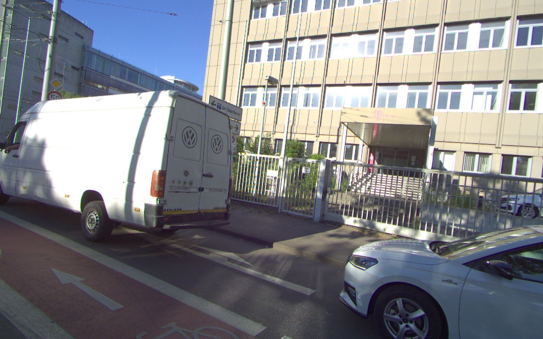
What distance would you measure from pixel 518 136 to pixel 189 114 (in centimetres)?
2507

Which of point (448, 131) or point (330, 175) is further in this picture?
point (448, 131)

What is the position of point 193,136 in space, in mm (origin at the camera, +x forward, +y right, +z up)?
(5036, -1335, 535)

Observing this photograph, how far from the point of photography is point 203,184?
206 inches

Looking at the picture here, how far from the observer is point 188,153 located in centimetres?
493

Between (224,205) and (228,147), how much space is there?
1096 millimetres

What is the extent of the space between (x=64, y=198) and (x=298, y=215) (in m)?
6.65

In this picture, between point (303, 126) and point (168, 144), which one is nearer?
point (168, 144)

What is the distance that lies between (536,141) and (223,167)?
970 inches

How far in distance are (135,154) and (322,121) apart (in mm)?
24525

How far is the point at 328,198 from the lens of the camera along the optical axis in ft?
31.5

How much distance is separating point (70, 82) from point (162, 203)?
68.0 m

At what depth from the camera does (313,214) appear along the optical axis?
11.2 meters

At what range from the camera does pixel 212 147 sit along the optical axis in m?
5.42

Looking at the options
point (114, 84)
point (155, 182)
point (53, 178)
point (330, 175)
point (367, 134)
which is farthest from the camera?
point (114, 84)

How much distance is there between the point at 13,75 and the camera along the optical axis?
49.3m

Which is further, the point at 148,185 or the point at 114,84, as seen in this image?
the point at 114,84

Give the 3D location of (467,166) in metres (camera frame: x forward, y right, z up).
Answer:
(25.95, 17.54, 0.26)

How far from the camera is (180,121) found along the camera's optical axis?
4.80 meters

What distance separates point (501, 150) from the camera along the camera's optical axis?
21379 millimetres

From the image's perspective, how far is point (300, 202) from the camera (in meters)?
12.5

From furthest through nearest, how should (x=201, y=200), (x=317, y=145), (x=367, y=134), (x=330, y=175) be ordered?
(x=317, y=145), (x=367, y=134), (x=330, y=175), (x=201, y=200)

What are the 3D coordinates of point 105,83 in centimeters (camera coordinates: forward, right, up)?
(6405, -3568, 1781)
